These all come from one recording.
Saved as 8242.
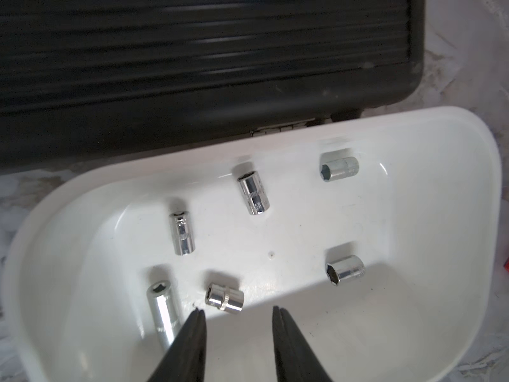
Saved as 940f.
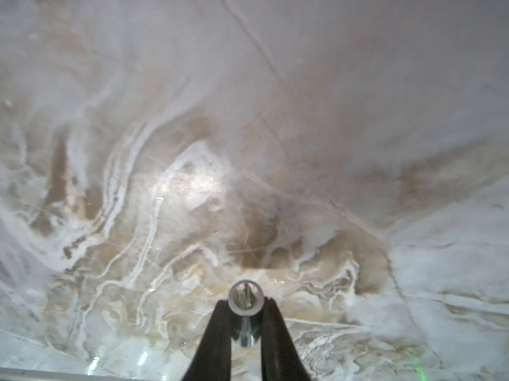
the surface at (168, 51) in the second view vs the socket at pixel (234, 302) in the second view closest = the surface at (168, 51) in the second view
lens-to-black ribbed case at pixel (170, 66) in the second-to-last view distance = 3 inches
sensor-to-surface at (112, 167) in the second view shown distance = 3 inches
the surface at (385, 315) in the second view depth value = 5 inches
